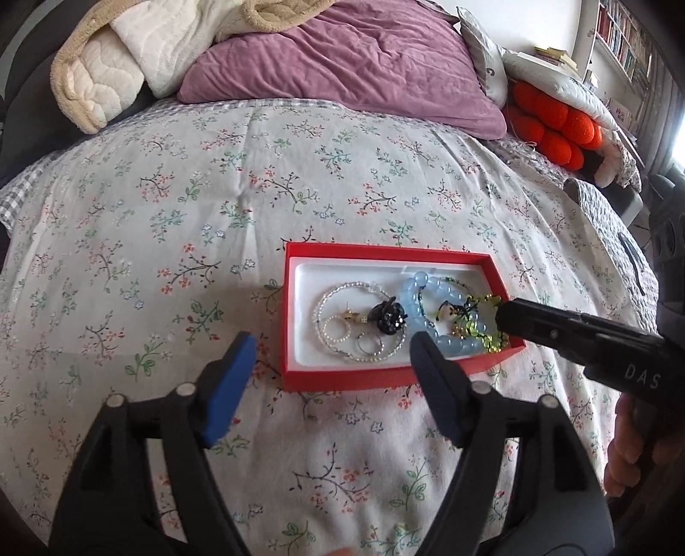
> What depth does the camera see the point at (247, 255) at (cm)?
22.9
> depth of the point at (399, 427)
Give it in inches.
6.3
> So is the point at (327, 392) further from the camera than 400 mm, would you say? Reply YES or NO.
NO.
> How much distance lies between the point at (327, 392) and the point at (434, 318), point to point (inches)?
3.8
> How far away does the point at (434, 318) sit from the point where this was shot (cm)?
18.7
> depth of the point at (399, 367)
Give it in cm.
13.9
